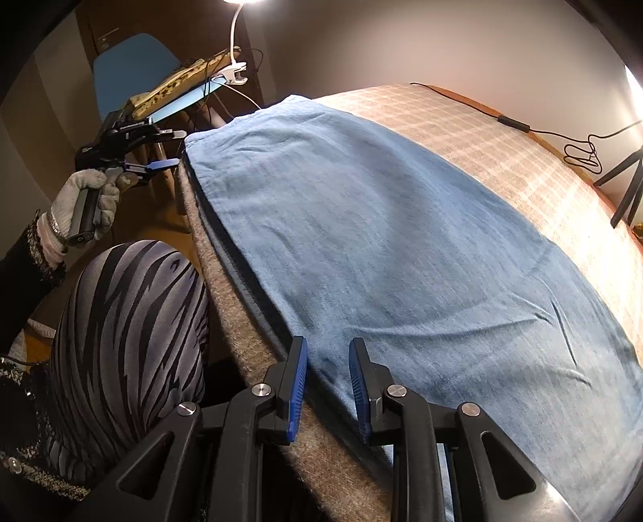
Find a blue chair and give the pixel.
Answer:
[129, 72]

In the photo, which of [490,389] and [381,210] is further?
[381,210]

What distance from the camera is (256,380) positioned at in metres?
0.132

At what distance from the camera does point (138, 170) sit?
24.5 centimetres

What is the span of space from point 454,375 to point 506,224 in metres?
0.144

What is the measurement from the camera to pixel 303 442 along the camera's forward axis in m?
0.111

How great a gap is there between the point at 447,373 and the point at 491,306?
0.057 metres

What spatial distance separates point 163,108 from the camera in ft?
1.573

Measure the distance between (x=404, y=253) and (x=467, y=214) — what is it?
0.077 meters

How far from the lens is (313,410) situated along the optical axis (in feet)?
0.395

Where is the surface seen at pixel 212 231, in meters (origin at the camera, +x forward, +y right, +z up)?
(0.197, -0.096, 0.038)

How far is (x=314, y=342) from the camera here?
136mm

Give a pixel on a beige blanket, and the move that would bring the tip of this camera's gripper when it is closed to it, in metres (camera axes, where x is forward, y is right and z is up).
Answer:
(502, 133), offset (0.165, 0.312, 0.285)

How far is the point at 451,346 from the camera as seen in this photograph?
125 millimetres

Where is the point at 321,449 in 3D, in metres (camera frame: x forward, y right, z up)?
(0.109, -0.001, -0.094)

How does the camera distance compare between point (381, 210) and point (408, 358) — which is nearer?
point (408, 358)

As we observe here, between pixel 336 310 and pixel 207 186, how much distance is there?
0.621 ft

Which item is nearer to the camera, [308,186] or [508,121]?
[308,186]

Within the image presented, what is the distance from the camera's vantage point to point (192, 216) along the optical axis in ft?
0.715
